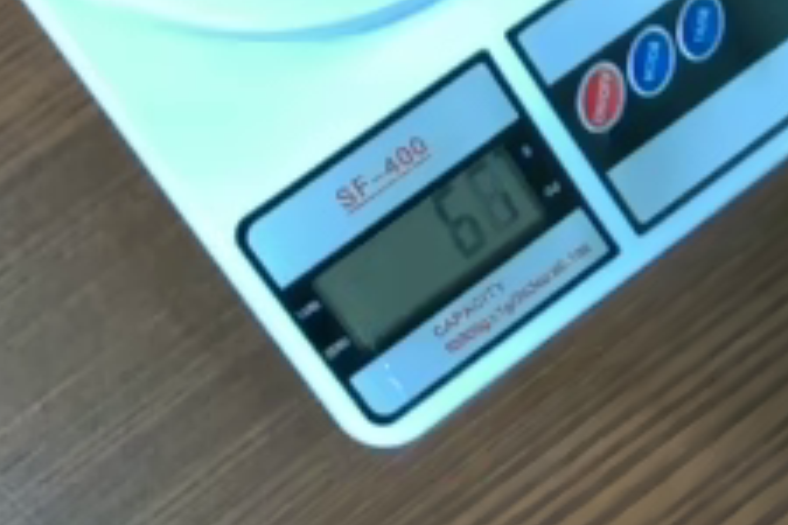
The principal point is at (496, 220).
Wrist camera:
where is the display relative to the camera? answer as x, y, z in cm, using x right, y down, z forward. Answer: (-0.3, -0.1, 25.1)
